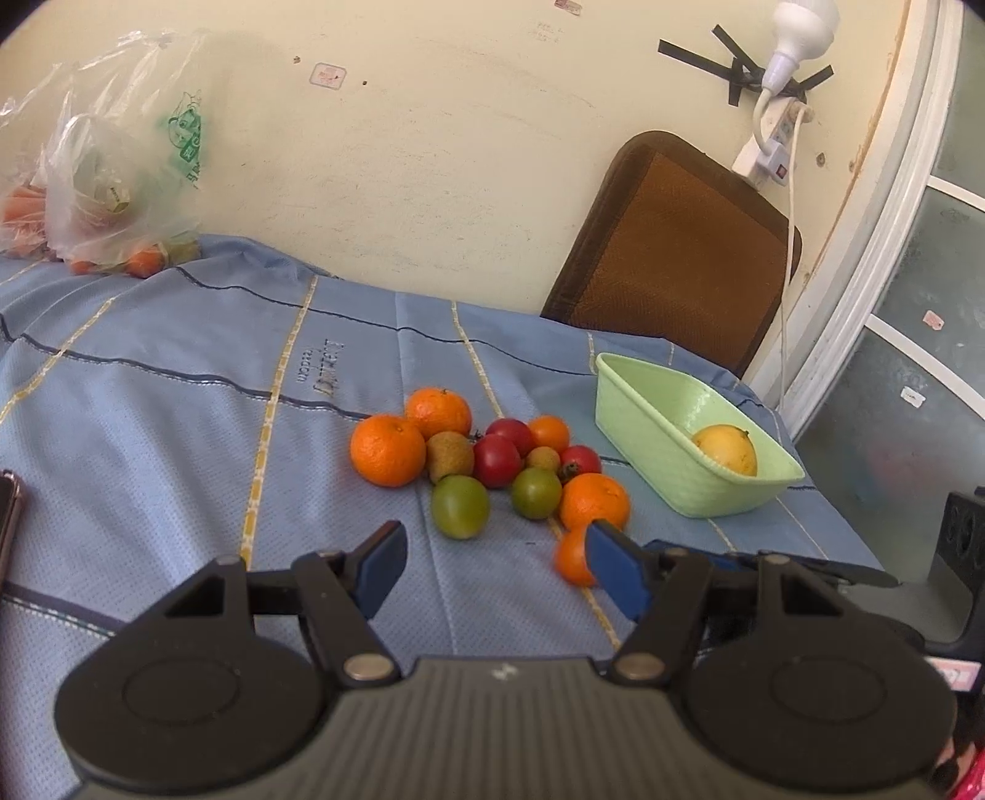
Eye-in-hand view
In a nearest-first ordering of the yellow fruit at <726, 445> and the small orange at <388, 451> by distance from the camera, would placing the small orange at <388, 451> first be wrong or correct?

correct

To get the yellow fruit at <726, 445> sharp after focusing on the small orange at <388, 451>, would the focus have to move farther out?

yes

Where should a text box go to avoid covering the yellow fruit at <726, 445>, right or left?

left

